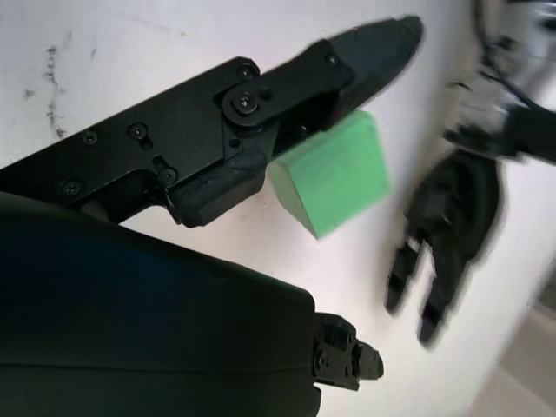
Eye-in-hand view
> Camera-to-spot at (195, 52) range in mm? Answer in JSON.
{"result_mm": 239}
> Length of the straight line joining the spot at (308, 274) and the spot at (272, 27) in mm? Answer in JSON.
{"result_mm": 247}
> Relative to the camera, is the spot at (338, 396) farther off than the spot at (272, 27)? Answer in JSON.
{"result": true}
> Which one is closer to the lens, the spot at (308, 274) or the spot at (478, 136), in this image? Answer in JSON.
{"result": "spot at (478, 136)"}
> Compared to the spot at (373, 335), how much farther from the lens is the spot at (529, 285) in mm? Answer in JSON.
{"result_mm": 143}
